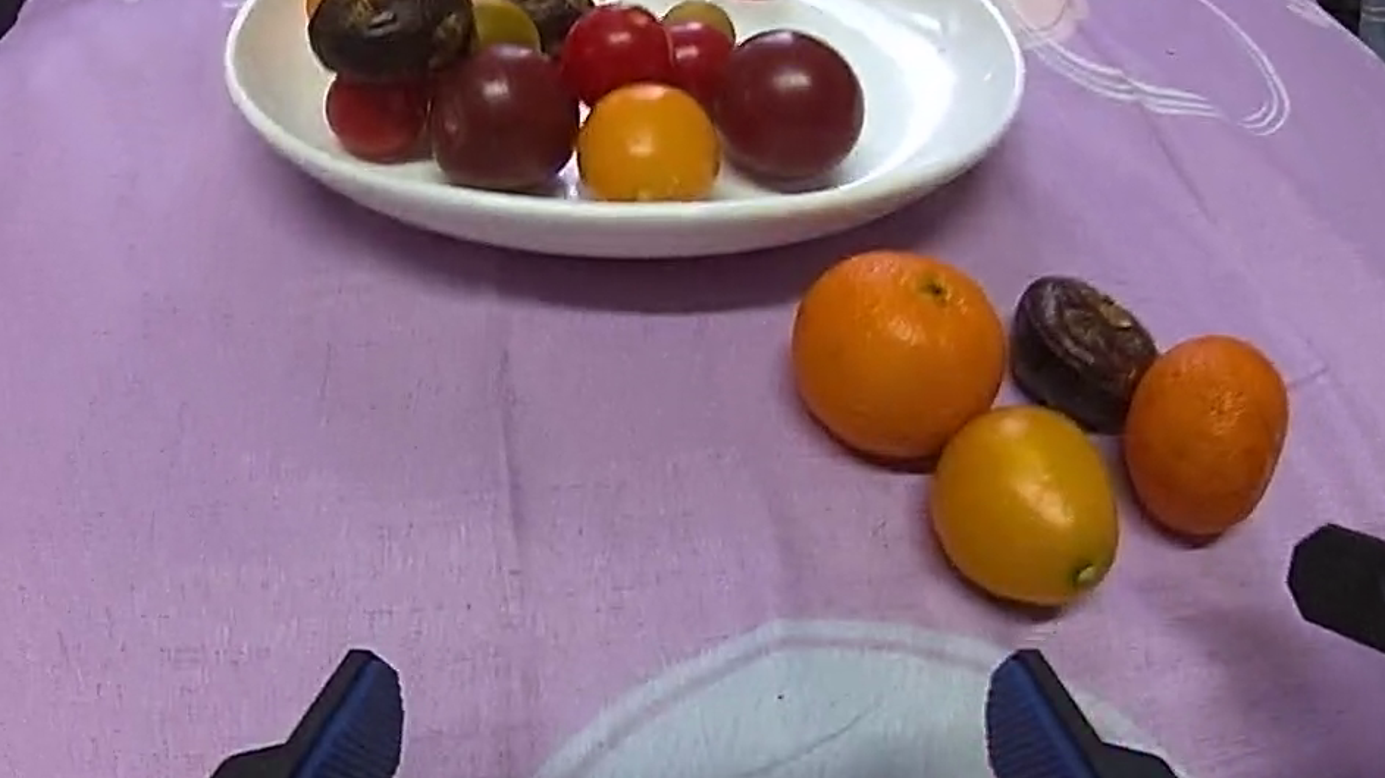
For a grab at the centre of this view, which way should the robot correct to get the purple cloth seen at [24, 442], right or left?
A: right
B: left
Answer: B
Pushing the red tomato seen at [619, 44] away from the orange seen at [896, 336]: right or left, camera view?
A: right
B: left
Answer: B
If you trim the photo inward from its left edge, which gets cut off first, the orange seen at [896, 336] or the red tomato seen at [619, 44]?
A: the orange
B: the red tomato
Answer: B
